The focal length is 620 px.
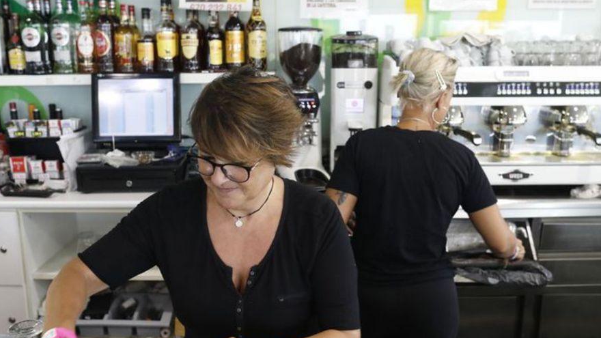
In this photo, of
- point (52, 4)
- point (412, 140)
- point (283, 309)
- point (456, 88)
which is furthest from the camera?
point (52, 4)

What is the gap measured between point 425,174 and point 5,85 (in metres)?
2.11

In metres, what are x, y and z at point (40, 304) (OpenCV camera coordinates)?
(-1.21, 0.63, 2.86)

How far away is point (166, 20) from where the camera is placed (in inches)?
118

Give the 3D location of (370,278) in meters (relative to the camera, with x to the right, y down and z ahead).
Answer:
(0.23, 0.36, 2.05)

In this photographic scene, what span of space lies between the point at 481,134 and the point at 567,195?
46 centimetres

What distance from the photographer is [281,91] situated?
1367 millimetres

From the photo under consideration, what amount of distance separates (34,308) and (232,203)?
1.89 meters

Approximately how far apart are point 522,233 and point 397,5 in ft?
4.27

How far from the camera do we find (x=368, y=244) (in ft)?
6.68

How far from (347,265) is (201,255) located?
344 mm

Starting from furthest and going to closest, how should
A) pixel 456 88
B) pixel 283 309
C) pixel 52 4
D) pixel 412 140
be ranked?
pixel 52 4 > pixel 456 88 > pixel 412 140 > pixel 283 309

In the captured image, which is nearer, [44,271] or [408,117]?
[408,117]

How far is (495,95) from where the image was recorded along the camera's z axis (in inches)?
106

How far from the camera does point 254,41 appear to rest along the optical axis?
9.71ft

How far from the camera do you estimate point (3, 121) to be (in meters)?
3.32

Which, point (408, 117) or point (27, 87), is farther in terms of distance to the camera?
point (27, 87)

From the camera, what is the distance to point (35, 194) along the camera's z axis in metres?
2.77

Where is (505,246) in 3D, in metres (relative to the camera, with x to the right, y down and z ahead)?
(0.70, 0.26, 2.12)

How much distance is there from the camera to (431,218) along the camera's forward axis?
6.46 ft

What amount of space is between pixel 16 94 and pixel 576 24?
115 inches

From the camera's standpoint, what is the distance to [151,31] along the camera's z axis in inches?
123

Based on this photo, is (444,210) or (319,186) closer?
(444,210)
